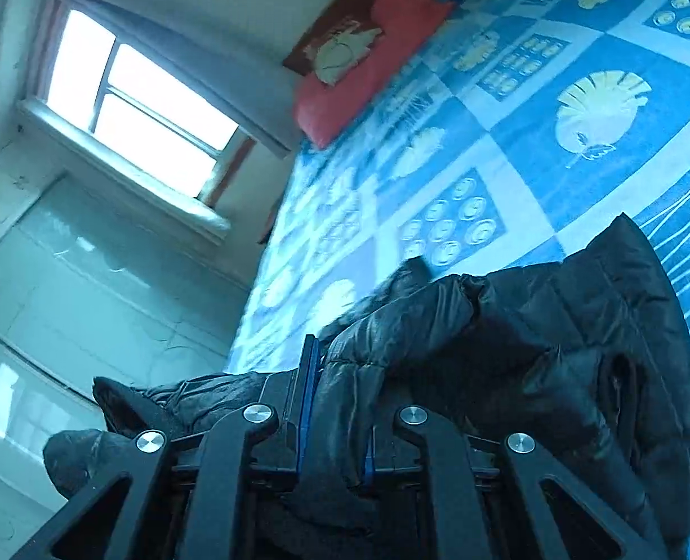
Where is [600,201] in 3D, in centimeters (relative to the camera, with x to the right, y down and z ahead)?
(22.0, -6.4, 23.3)

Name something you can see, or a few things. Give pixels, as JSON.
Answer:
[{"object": "jacket", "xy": [123, 406]}, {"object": "bright window", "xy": [140, 113]}]

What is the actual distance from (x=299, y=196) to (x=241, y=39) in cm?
96.6

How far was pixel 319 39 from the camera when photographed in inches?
48.50

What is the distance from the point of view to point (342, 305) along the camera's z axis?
54.0cm

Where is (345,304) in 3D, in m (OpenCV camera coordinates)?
(0.001, 0.038, 0.533)

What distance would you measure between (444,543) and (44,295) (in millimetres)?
2462

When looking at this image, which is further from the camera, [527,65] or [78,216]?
[78,216]

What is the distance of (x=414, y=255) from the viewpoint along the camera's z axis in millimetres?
446

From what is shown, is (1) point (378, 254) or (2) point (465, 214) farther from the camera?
(1) point (378, 254)

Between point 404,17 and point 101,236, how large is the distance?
235.5 cm

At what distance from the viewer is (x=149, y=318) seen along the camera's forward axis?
2059mm

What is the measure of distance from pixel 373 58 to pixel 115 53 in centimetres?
173.2

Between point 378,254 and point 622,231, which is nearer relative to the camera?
point 622,231

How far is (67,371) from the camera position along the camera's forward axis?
151.3cm

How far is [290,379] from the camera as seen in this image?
0.103 meters

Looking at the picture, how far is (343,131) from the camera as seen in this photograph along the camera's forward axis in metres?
1.211

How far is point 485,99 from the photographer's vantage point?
0.464 metres
